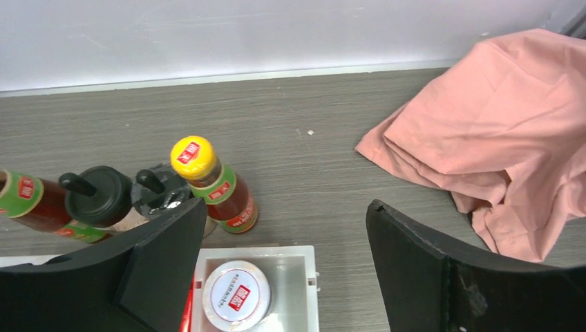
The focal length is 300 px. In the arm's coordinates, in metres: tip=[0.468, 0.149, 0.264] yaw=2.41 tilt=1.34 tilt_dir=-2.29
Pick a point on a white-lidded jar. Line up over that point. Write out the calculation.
White-lidded jar: pixel (237, 288)
Going straight down, the gripper lands at: (295, 264)
Gap right in the picture ≈ -0.052 m
Gap up in the picture ≈ -0.027 m
Picture right, in the arm's axes = (cos(yaw), sin(yaw)) = (cos(2.41), sin(2.41)) = (-0.744, 0.668)
Picture up, in the arm's axes = (-sin(yaw), cos(yaw)) = (-0.668, -0.744)
Move = gap right · picture right + gap up · picture up = -0.052 · (-0.744, 0.668) + (-0.027) · (-0.668, -0.744) = (0.057, -0.015) m
Target = tip + move = (0.468, 0.149) + (0.057, -0.015) = (0.525, 0.134) m
Distance to move = √(0.057² + (-0.015)²) = 0.059 m
Lined up before moving (within 0.02 m)? 0.059 ≥ 0.02, so no
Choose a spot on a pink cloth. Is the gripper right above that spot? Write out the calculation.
Pink cloth: pixel (483, 141)
Going straight down, the gripper lands at: (295, 264)
Gap right in the picture ≈ 0.234 m
Gap up in the picture ≈ 0.145 m
Picture right, in the arm's axes = (cos(yaw), sin(yaw)) = (cos(2.41), sin(2.41)) = (-0.744, 0.668)
Picture up, in the arm's axes = (-sin(yaw), cos(yaw)) = (-0.668, -0.744)
Move = gap right · picture right + gap up · picture up = 0.234 · (-0.744, 0.668) + 0.145 · (-0.668, -0.744) = (-0.271, 0.048) m
Target = tip + move = (0.468, 0.149) + (-0.271, 0.048) = (0.197, 0.197) m
Distance to move = √((-0.271)² + 0.048²) = 0.275 m
Lined up (within 0.02 m)? 0.275 ≥ 0.02, so no
